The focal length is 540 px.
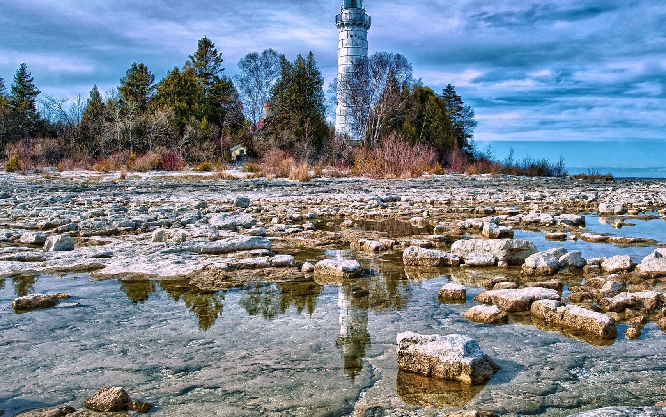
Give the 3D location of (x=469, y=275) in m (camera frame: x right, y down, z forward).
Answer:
(1.06, 0.52, 4.14)

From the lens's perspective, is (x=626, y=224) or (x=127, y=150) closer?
(x=626, y=224)

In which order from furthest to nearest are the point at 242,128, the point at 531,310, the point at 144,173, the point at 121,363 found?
the point at 242,128, the point at 144,173, the point at 531,310, the point at 121,363

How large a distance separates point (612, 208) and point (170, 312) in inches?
316

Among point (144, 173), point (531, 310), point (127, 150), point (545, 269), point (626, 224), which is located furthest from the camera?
point (127, 150)

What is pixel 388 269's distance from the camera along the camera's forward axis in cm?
440

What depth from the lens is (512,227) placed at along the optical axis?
6.78m

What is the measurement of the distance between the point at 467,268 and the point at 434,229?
2269mm

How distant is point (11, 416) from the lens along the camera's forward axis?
2.02 meters

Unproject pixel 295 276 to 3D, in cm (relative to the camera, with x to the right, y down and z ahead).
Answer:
(-26, 50, 415)

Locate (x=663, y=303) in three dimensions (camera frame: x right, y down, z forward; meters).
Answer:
(1.98, 0.57, 3.08)

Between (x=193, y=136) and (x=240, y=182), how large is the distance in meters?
14.9

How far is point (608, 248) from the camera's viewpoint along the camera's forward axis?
5247mm

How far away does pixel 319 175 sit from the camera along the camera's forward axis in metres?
20.5

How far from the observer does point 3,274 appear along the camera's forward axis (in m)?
4.28

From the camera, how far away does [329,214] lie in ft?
27.7

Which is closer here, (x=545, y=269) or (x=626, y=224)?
(x=545, y=269)

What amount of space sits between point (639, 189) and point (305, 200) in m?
11.4

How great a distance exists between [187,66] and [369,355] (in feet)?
125

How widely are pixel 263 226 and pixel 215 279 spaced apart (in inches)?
115

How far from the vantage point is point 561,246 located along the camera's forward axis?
547 centimetres

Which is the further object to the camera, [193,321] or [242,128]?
[242,128]

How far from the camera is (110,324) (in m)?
3.06
